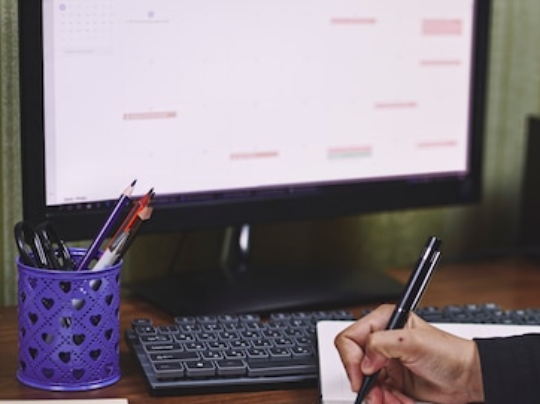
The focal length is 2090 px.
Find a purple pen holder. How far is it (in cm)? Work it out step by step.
Pixel: (69, 327)
Endpoints: (69, 389), (70, 249)
Apparent size = sqrt((70 - 69)^2 + (389 - 249)^2) = 140 px
True size ≈ 10.4 cm
Distance = focal length * true size / apparent size = 2090 * 10.4 / 140 = 155.3 cm
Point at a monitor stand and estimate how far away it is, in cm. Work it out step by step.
Pixel: (266, 285)
Endpoints: (129, 288), (400, 285)
Apparent size = sqrt((400 - 129)^2 + (288 - 285)^2) = 271 px
True size ≈ 23.9 cm
Distance = focal length * true size / apparent size = 2090 * 23.9 / 271 = 184.3 cm
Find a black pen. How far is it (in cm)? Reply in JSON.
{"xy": [407, 301], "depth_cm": 157.6}
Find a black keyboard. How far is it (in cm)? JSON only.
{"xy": [287, 345], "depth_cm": 163.1}
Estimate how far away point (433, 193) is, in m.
1.908
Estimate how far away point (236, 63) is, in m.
1.742
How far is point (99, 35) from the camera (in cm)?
166.3
